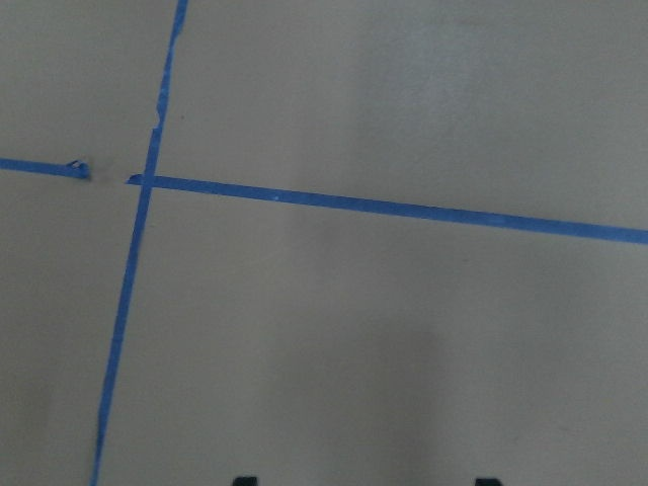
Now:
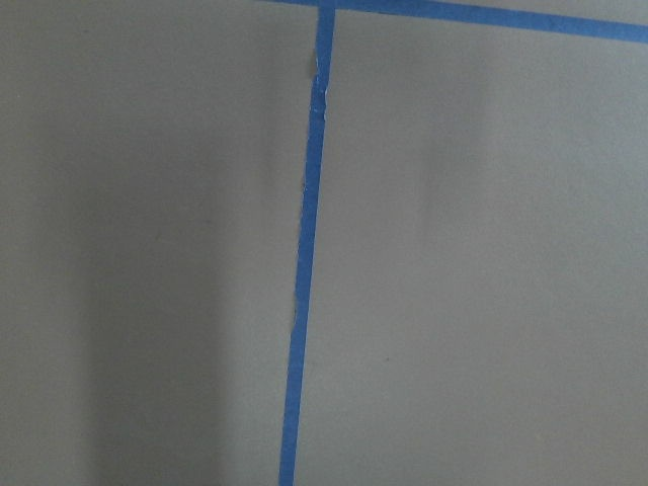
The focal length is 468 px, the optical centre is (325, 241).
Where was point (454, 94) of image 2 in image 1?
out of view
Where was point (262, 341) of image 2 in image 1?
out of view
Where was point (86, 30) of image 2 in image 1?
[462, 259]
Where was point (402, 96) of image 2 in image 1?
out of view
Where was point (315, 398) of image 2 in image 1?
out of view
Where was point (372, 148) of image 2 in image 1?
out of view
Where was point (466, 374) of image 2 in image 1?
out of view
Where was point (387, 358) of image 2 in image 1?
out of view
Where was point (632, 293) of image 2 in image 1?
out of view
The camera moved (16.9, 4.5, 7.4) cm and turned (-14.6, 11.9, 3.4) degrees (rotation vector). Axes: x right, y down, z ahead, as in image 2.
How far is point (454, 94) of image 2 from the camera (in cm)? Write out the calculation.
Same point in image 1: out of view, so can't triangulate
Depth ≈ 29.4 cm
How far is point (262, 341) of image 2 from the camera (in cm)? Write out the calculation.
Same point in image 1: out of view, so can't triangulate
Depth ≈ 31.0 cm
